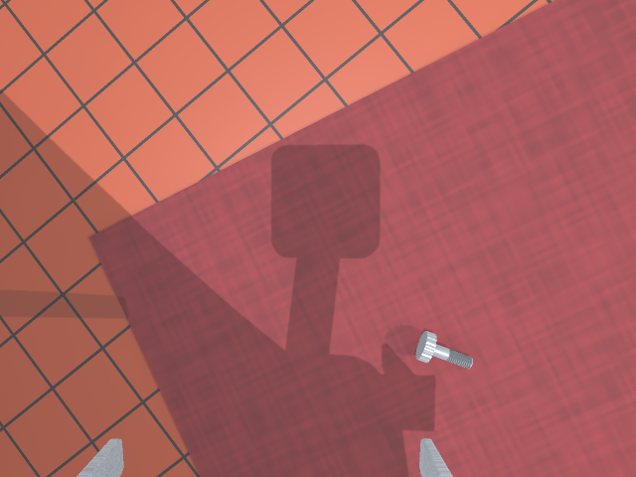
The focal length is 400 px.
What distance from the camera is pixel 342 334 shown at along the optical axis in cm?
20.4

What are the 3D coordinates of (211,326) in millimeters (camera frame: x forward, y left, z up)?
(209, 55, -46)

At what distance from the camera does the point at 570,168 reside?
0.196 metres

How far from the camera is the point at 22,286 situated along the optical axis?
8.60 inches

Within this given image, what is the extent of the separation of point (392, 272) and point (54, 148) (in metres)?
0.191

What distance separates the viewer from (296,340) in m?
0.206

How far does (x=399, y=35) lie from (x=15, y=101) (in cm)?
20.7

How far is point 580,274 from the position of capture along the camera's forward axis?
195 mm

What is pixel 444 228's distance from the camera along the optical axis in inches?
7.88

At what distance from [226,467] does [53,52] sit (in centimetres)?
23.8

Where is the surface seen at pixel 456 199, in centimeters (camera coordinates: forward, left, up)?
(20.0, -6.9, 1.9)

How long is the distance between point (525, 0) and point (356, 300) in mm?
170

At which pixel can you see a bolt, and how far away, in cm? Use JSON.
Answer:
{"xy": [447, 354], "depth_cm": 19.0}

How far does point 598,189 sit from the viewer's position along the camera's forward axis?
0.638 feet

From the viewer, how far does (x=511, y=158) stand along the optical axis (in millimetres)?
198
